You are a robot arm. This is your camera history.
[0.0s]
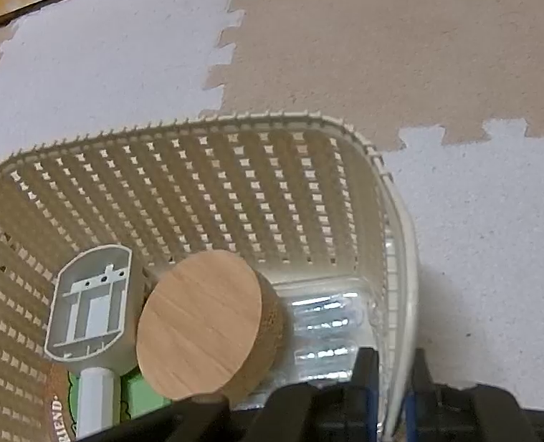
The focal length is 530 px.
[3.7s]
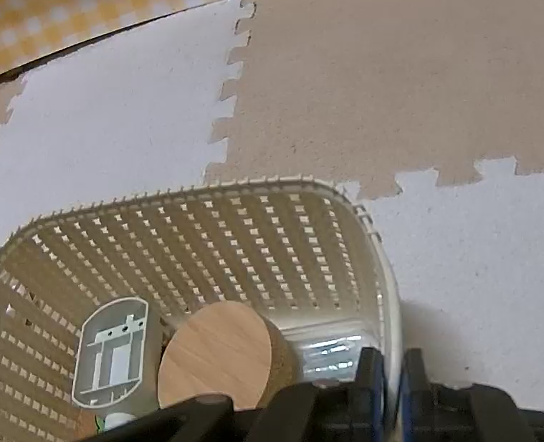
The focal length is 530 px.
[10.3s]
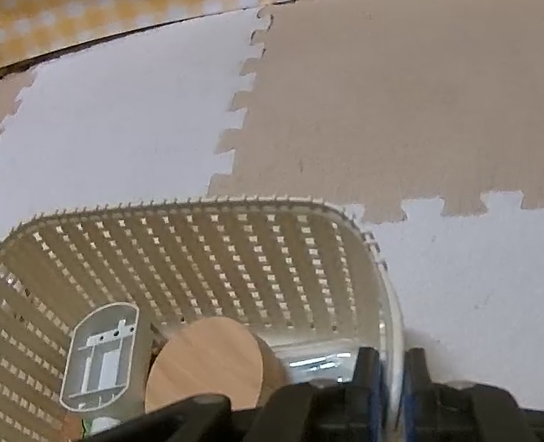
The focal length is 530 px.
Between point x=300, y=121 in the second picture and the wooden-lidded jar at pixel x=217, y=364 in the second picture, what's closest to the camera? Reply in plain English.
The closer one is the wooden-lidded jar at pixel x=217, y=364 in the second picture.
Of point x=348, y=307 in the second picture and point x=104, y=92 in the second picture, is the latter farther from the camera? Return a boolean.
true
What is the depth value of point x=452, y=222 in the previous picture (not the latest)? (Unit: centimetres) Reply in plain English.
Approximately 27.5 cm.
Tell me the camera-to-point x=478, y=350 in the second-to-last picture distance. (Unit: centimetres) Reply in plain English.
Somewhere near 22.9 cm.
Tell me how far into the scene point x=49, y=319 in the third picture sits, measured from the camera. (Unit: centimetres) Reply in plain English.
The camera is 26.2 cm from point x=49, y=319 in the third picture.
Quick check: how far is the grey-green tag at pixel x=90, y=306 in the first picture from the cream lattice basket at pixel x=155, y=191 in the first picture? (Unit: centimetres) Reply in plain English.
roughly 6.6 cm
